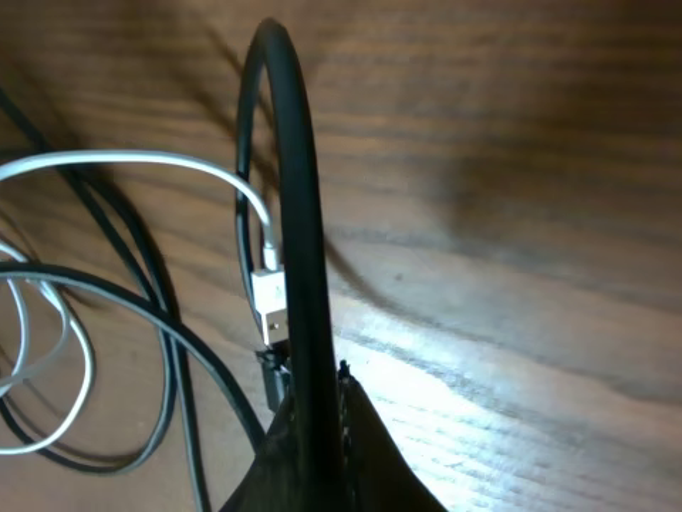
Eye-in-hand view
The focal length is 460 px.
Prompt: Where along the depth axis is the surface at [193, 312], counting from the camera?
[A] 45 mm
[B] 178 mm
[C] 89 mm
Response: B

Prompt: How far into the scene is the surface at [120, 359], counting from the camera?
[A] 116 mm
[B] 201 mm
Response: B

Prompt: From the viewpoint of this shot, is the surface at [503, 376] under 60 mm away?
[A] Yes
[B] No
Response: B

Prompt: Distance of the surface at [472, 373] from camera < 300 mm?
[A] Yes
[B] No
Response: A

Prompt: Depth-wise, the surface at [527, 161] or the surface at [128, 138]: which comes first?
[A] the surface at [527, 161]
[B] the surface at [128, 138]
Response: A

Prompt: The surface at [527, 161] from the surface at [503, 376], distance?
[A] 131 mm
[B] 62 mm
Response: B

